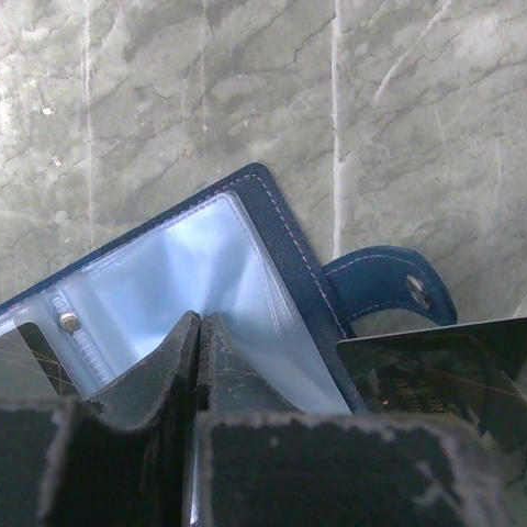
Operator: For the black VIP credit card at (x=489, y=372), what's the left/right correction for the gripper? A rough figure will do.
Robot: Right by 7 cm.
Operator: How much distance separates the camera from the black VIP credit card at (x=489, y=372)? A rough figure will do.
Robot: 11 cm.
